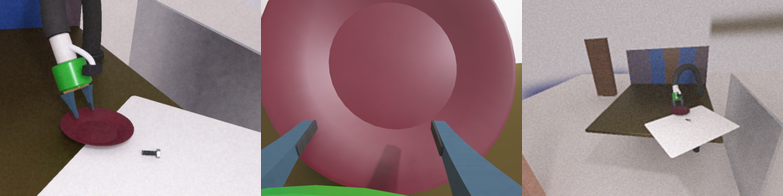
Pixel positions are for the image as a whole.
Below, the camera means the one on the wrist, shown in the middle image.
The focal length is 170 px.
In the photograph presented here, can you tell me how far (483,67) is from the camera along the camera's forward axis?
0.448 ft

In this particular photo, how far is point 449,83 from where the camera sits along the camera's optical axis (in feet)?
0.456

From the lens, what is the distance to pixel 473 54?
139 millimetres

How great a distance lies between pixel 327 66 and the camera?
12.4 cm

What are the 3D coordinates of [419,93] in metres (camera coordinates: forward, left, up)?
(0.134, -0.022, 0.003)

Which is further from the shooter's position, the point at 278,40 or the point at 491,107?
the point at 491,107

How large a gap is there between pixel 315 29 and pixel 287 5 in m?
0.020

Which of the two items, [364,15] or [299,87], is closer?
[299,87]

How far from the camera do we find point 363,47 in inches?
5.14

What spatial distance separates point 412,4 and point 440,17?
2.6cm

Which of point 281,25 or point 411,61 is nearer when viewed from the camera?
point 281,25

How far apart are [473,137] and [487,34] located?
0.081 metres

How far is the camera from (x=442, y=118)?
0.132m

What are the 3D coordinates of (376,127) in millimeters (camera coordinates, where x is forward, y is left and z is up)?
(125, 10, -21)

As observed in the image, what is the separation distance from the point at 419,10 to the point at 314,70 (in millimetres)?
95

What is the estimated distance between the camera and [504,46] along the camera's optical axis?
133 millimetres

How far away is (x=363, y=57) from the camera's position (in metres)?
0.130
